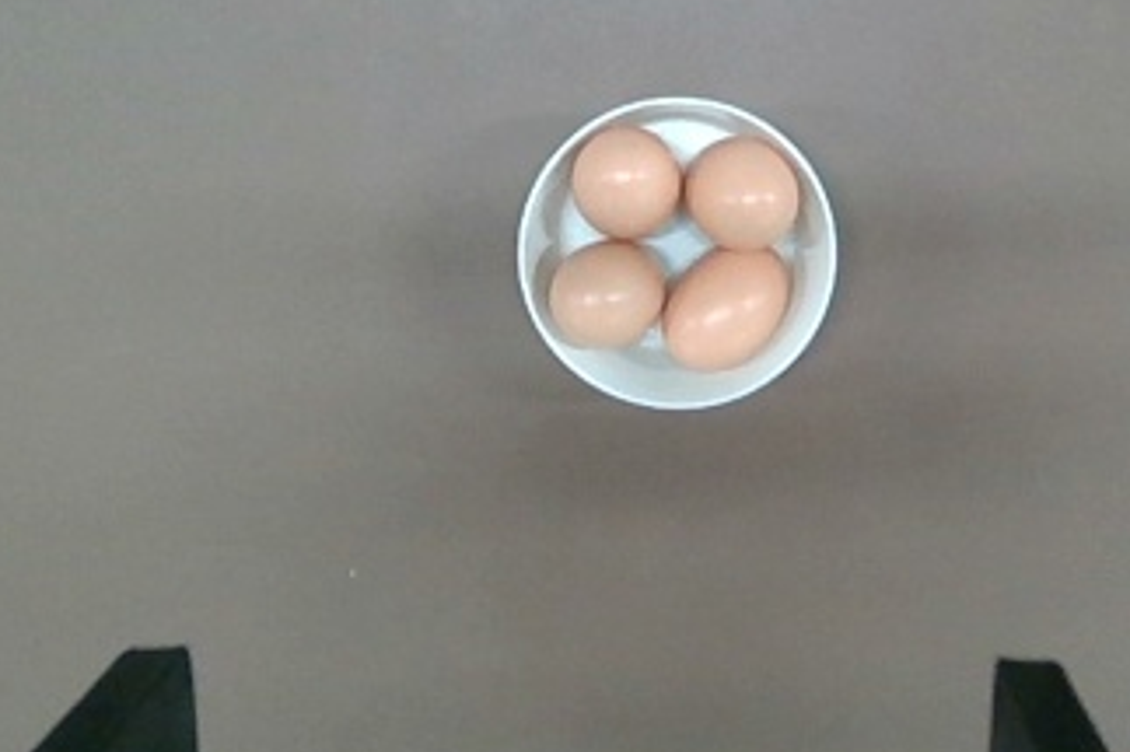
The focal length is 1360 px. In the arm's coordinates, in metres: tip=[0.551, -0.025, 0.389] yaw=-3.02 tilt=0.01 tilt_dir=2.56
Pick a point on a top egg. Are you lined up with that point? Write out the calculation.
Top egg: at (627, 169)
Spot straight below the gripper: (646, 236)
Gap right in the image ~ -0.006 m
Gap up in the image ~ 0.026 m
Image right, in the arm's axes = (cos(yaw), sin(yaw)) = (cos(-3.02), sin(-3.02)) = (-0.993, -0.121)
Image up, in the arm's axes = (-sin(yaw), cos(yaw)) = (0.121, -0.993)
Move = gap right * image right + gap up * image up = -0.006 * (-0.993, -0.121) + 0.026 * (0.121, -0.993) = (0.009, -0.025) m
New position = tip + move = (0.551, -0.025) + (0.009, -0.025) = (0.560, -0.050) m
Distance to move = sqrt(0.009**2 + (-0.025)**2) = 0.027 m
Lined up (within 0.02 m)? 0.027 >= 0.02, so no
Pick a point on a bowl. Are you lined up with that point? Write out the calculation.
Bowl: at (641, 372)
Spot straight below the gripper: (646, 236)
Gap right in the image ~ -0.003 m
Gap up in the image ~ -0.055 m
Image right, in the arm's axes = (cos(yaw), sin(yaw)) = (cos(-3.02), sin(-3.02)) = (-0.993, -0.121)
Image up, in the arm's axes = (-sin(yaw), cos(yaw)) = (0.121, -0.993)
Move = gap right * image right + gap up * image up = -0.003 * (-0.993, -0.121) + (-0.055) * (0.121, -0.993) = (-0.004, 0.055) m
New position = tip + move = (0.551, -0.025) + (-0.004, 0.055) = (0.547, 0.030) m
Distance to move = sqrt((-0.004)**2 + 0.055**2) = 0.055 m
Lined up (within 0.02 m)? 0.055 >= 0.02, so no
